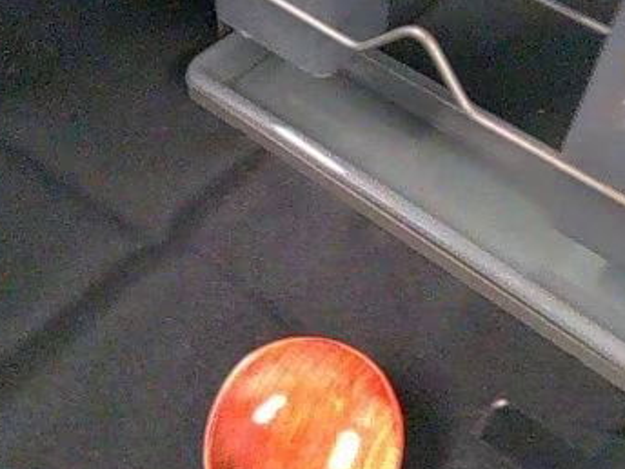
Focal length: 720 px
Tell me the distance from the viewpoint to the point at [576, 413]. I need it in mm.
244 mm.
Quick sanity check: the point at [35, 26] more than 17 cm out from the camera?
Yes.
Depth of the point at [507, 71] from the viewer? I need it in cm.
34.2 cm.
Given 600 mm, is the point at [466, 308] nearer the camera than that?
Yes.
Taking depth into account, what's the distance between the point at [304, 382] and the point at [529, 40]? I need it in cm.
21.9 cm.
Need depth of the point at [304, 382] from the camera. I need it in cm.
22.6 cm.
